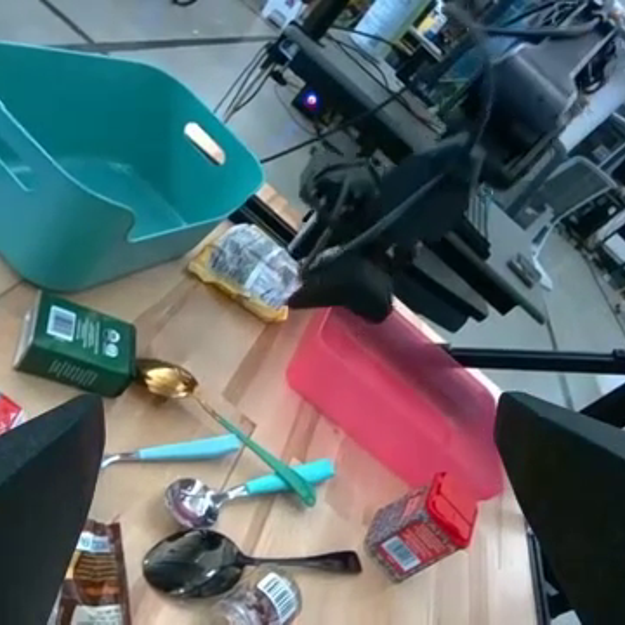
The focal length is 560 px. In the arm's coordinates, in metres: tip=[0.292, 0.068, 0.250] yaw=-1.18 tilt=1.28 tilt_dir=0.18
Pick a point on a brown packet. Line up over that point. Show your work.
Brown packet: pixel (98, 565)
Where the gripper would land: below the image
Error right in the image ≈ 0.045 m
Error up in the image ≈ 0.079 m
Image right, in the arm's axes = (cos(yaw), sin(yaw)) = (cos(-1.18), sin(-1.18)) = (0.381, -0.925)
Image up, in the arm's axes = (-sin(yaw), cos(yaw)) = (0.925, 0.381)
Move = error right × image right + error up × image up = 0.045 × (0.381, -0.925) + 0.079 × (0.925, 0.381) = (0.090, -0.012) m
Goal = tip + move = (0.292, 0.068) + (0.090, -0.012) = (0.382, 0.056) m
Distance to move = √(0.090² + (-0.012)²) = 0.091 m
Lined up before the move (within 0.02 m)? 0.091 ≥ 0.02, so no
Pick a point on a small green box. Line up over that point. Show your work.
Small green box: pixel (75, 349)
Where the gripper would land: below the image
Error right in the image ≈ -0.005 m
Error up in the image ≈ 0.221 m
Image right, in the arm's axes = (cos(yaw), sin(yaw)) = (cos(-1.18), sin(-1.18)) = (0.381, -0.925)
Image up, in the arm's axes = (-sin(yaw), cos(yaw)) = (0.925, 0.381)
Move = error right × image right + error up × image up = -0.005 × (0.381, -0.925) + 0.221 × (0.925, 0.381) = (0.203, 0.089) m
Goal = tip + move = (0.292, 0.068) + (0.203, 0.089) = (0.495, 0.157) m
Distance to move = √(0.203² + 0.089²) = 0.222 m
Lined up before the move (within 0.02 m)? 0.222 ≥ 0.02, so no
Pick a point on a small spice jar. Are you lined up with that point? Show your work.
Small spice jar: pixel (264, 599)
Where the gripper would land: below the image
Error right in the image ≈ 0.154 m
Error up in the image ≈ 0.083 m
Image right, in the arm's axes = (cos(yaw), sin(yaw)) = (cos(-1.18), sin(-1.18)) = (0.381, -0.925)
Image up, in the arm's axes = (-sin(yaw), cos(yaw)) = (0.925, 0.381)
Move = error right × image right + error up × image up = 0.154 × (0.381, -0.925) + 0.083 × (0.925, 0.381) = (0.135, -0.111) m
Goal = tip + move = (0.292, 0.068) + (0.135, -0.111) = (0.427, -0.043) m
Distance to move = √(0.135² + (-0.111)²) = 0.175 m
Lined up (within 0.02 m)? 0.175 ≥ 0.02, so no
